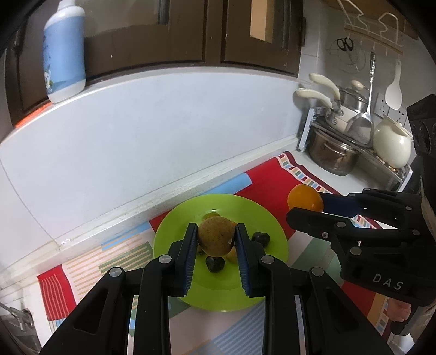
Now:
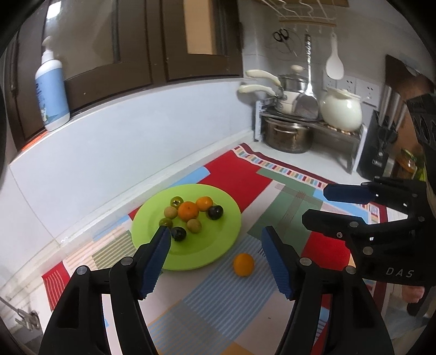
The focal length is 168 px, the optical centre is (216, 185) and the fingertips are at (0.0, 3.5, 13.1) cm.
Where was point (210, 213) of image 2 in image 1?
[255, 240]
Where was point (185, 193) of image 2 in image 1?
[222, 205]
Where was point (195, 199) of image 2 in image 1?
[233, 216]
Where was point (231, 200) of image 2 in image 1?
[276, 222]
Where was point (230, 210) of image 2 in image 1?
[276, 235]
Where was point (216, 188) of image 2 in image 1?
[258, 204]
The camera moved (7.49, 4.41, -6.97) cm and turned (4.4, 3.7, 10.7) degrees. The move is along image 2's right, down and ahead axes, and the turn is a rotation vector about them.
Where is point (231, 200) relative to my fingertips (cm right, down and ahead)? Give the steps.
In image 1: (276, 222)
Lens distortion: too large to triangulate
Depth ≈ 35.1 cm
Right of the camera ≈ 3.3 cm
Down from the camera ≈ 3.1 cm
Offset = (right, down, depth) - fingertips = (3.3, 3.1, 35.1) - (0.0, 3.5, 13.1) = (3.3, -0.4, 22.0) cm
Between the fingers? no
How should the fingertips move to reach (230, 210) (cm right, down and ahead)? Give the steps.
In image 1: (276, 235)
Lens distortion: too large to triangulate
Depth ≈ 33.2 cm
Right of the camera = (x - centre x) × depth / focal length = (230 - 216) × 33.2 / 168 = 2.8 cm
Down from the camera = (y - centre y) × depth / focal length = (210 - 185) × 33.2 / 168 = 4.9 cm
Offset = (right, down, depth) - fingertips = (2.8, 4.9, 33.2) - (0.0, 3.5, 13.1) = (2.8, 1.4, 20.1) cm
Between the fingers? no
